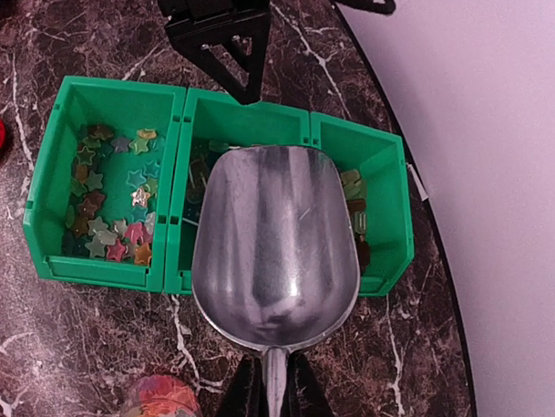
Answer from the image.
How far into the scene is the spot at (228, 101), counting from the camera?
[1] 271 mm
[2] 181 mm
1
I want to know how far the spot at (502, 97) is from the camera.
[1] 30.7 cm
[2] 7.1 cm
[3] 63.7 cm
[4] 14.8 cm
1
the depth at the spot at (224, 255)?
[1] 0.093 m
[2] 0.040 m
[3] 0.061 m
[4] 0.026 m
1
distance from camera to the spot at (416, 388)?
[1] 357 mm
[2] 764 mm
1
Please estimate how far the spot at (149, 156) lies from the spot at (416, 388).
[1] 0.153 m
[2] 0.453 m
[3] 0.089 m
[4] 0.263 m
2
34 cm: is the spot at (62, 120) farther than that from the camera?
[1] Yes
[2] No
2
